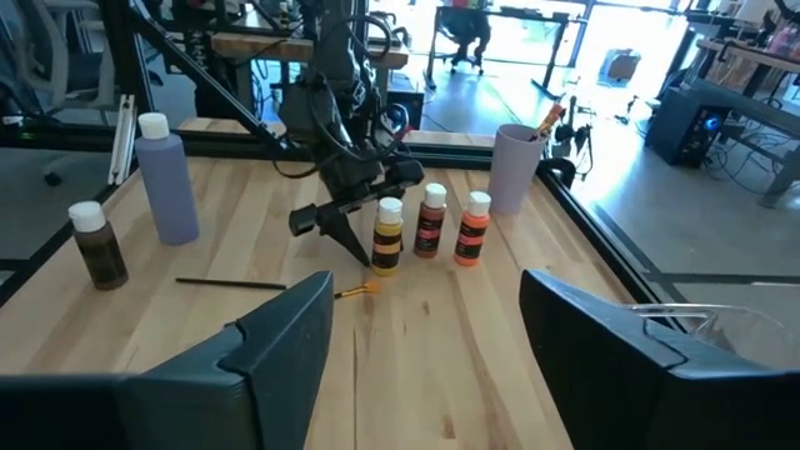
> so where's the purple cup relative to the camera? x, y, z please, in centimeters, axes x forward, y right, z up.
(60.6, 18.0, 10.3)
